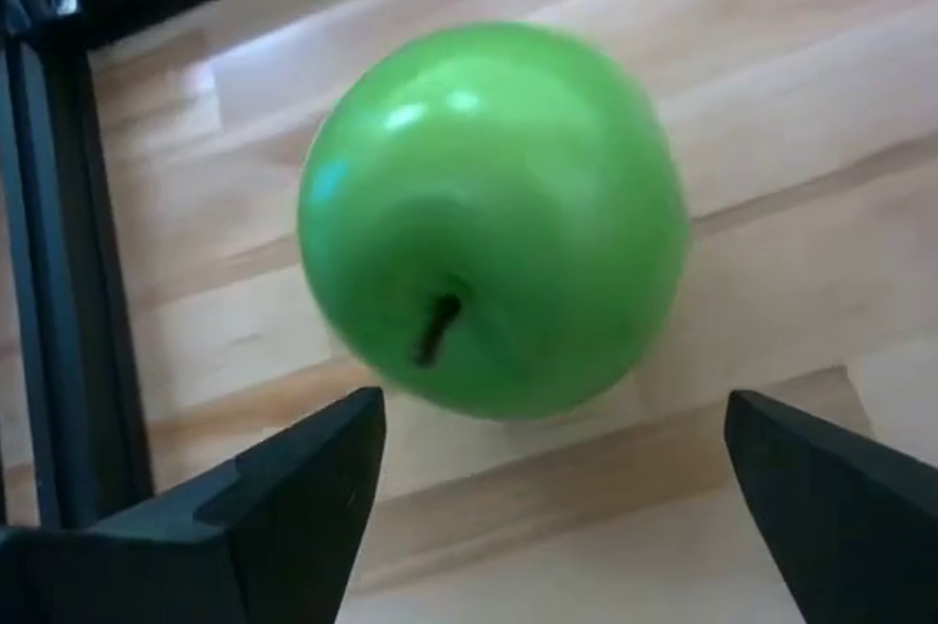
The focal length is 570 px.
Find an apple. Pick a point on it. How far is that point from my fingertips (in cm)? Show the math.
Where the fingertips would meet: pixel (559, 413), depth: about 11.0 cm
Apple: pixel (495, 218), depth: about 10.5 cm
Ahead = object depth - fingertip depth = 10.5 - 11.0 = -0.5 cm
Right of the fingertips: about -1.2 cm
Down from the fingertips: about -3.7 cm
Straight-line distance = sqrt(ahead^2 + right^2 + down^2) = sqrt((-0.5)^2 + (-1.2)^2 + (-3.7)^2) = 3.9 cm
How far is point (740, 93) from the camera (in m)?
0.19
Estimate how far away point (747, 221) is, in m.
0.18
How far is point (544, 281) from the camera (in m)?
0.11
